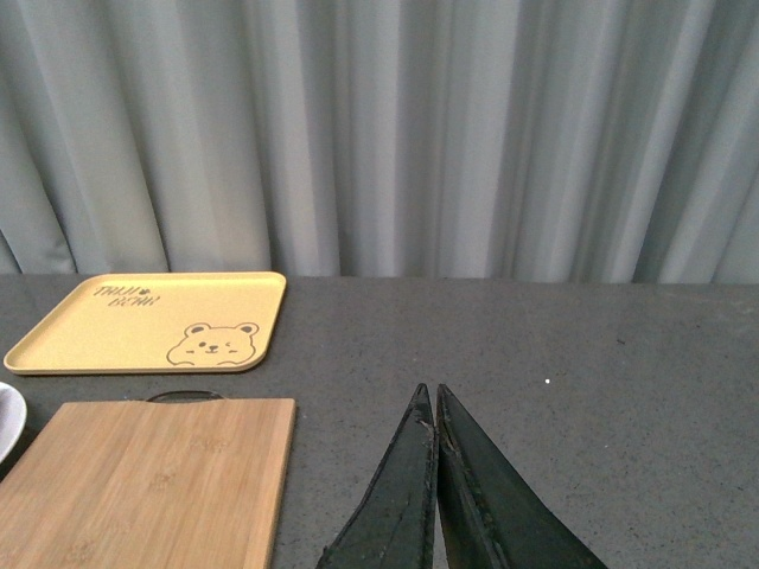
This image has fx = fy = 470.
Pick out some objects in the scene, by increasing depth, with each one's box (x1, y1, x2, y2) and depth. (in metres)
1. wooden cutting board: [0, 399, 295, 569]; 0.393 m
2. white plate: [0, 382, 27, 462]; 0.453 m
3. yellow tray: [4, 273, 286, 375]; 0.631 m
4. gray curtain: [0, 0, 759, 282]; 0.641 m

